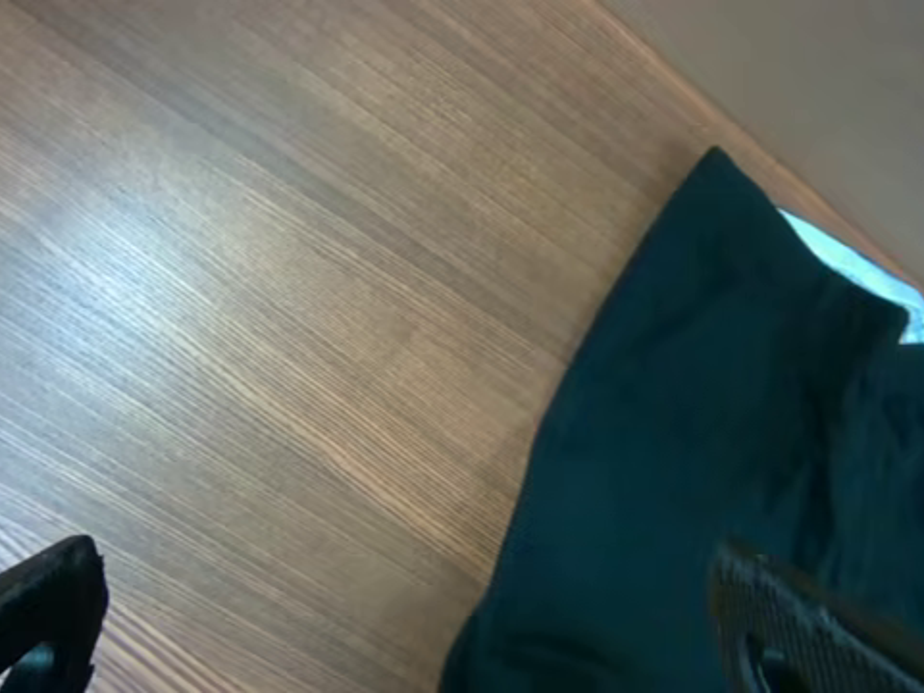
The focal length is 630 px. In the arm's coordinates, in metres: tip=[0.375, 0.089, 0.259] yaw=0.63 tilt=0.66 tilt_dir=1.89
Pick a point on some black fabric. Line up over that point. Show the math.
Black fabric: pixel (749, 422)
Going straight down, the gripper lands at: (298, 481)
Error right in the image ≈ 0.293 m
Error up in the image ≈ 0.040 m
Image right, in the arm's axes = (cos(yaw), sin(yaw)) = (cos(0.63), sin(0.63)) = (0.808, 0.589)
Image up, in the arm's axes = (-sin(yaw), cos(yaw)) = (-0.589, 0.808)
Move = error right * image right + error up * image up = 0.293 * (0.808, 0.589) + 0.040 * (-0.589, 0.808) = (0.213, 0.205) m
New position = tip + move = (0.375, 0.089) + (0.213, 0.205) = (0.588, 0.294) m
Distance to move = sqrt(0.213^2 + 0.205^2) = 0.296 m
Lined up already (within 0.02 m)? 0.296 >= 0.02, so no
